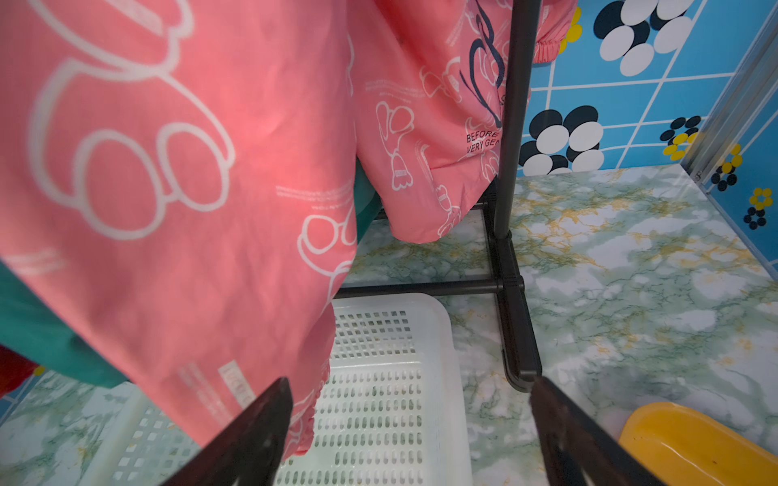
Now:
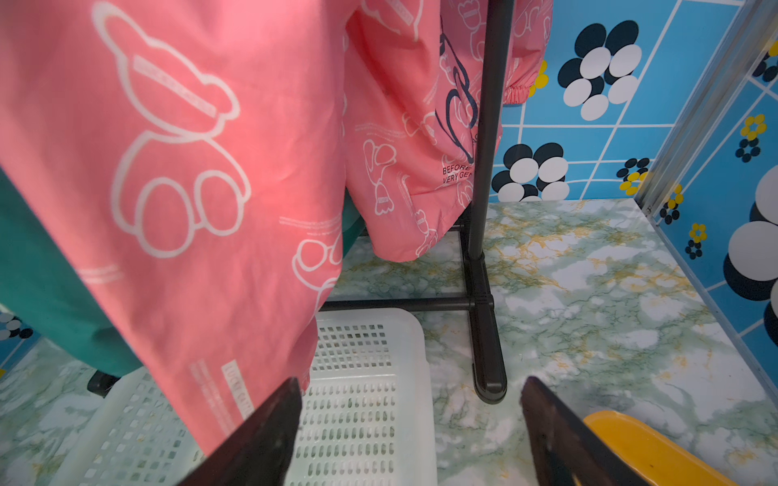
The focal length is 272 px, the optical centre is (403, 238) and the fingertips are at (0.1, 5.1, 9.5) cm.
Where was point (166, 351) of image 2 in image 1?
[144, 355]
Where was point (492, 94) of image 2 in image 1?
[524, 46]
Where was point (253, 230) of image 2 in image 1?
[244, 205]
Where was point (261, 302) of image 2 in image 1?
[261, 292]
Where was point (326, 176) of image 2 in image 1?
[327, 128]
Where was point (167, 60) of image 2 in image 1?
out of view
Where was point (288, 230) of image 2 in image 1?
[288, 204]
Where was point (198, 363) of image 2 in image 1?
[188, 366]
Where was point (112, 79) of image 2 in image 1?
out of view
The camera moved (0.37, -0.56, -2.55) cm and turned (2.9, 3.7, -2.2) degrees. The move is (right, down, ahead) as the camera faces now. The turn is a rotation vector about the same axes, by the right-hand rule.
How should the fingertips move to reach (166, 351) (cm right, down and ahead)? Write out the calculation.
Same point in image 1: (144, 355)
Lens distortion: small
Without the rotation = (144, 355) rotated by (-2.9, -3.7, 2.2) degrees = (96, 369)
Parallax in x = 96 − 166 = -70 px
Pixels from centre = 96 − 403 = -307 px
Depth = (focal length × move right − pixels from centre × move ahead) / parallax = (272 × 0.37 − (-307) × (-2.55)) / (-70) = (100.64 − 782.85) / (-70) = -682.21 / (-70) = 9.7 cm
Right of the camera ≈ -8.6 cm
Down from the camera ≈ 3.8 cm
From the fingertips = (right, down, depth) − fingertips = (-8.6, 3.8, 9.7) − (0.1, 5.1, 9.5) = (-8.7, -1.3, 0.2) cm
Between the fingers? no
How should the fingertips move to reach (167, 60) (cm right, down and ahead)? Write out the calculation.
Same point in image 1: out of view, so can't triangulate
Estimated depth ≈ 9.4 cm
Right of the camera ≈ -8.2 cm
Down from the camera ≈ -5.7 cm
From the fingertips = (right, down, depth) − fingertips = (-8.2, -5.7, 9.4) − (0.1, 5.1, 9.5) = (-8.3, -10.8, -0.1) cm
Between the fingers? no
